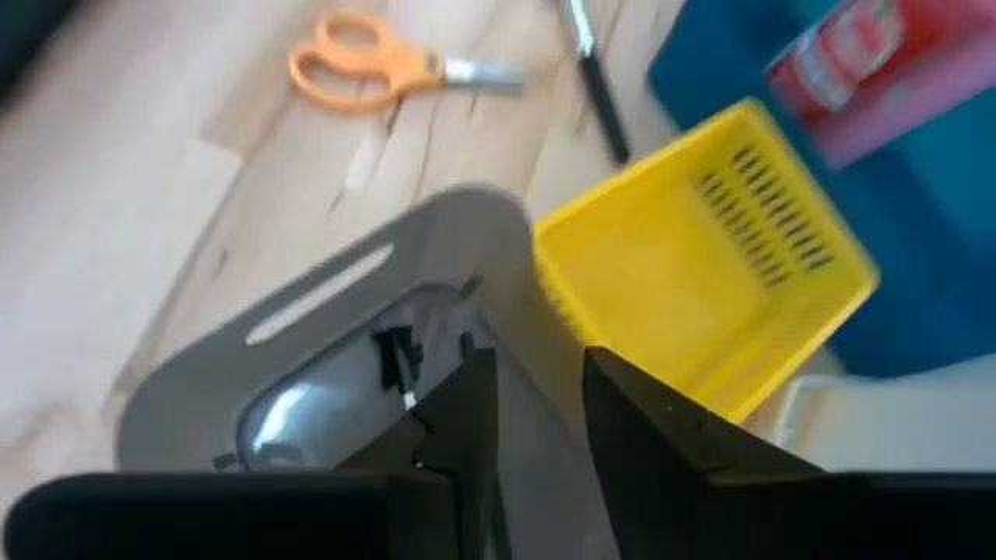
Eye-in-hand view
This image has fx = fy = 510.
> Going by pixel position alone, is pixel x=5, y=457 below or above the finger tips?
Below
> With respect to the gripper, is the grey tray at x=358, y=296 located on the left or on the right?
Left
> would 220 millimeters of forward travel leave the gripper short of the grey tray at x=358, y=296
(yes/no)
No
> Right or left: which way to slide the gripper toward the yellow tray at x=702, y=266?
Right
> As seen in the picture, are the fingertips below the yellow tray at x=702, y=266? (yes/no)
Yes
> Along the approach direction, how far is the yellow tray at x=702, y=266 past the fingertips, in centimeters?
Roughly 17.9 centimeters
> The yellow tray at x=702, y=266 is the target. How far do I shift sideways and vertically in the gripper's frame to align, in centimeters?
10.5 centimeters to the right / 3.4 centimeters down
